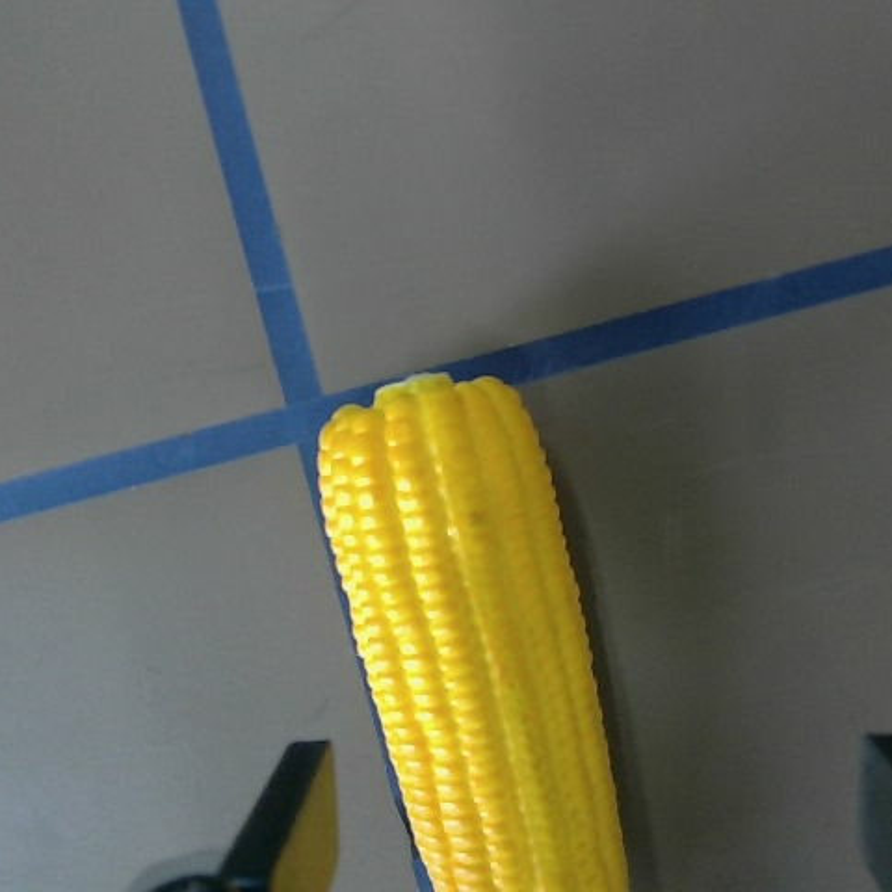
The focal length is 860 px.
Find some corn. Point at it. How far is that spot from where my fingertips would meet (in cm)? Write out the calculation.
Where the fingertips would meet: at (590, 757), depth: about 16.0 cm
Corn: at (441, 515), depth: about 17.8 cm
Forward = object depth - fingertip depth = 17.8 - 16.0 = 1.8 cm
Right of the fingertips: about -3.0 cm
Down from the fingertips: about -4.4 cm
Total distance = sqrt(forward^2 + right^2 + down^2) = sqrt(1.8^2 + (-3.0)^2 + (-4.4)^2) = 5.6 cm
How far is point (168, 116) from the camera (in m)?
0.214
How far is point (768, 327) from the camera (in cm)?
21.7
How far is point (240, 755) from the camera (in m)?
0.224
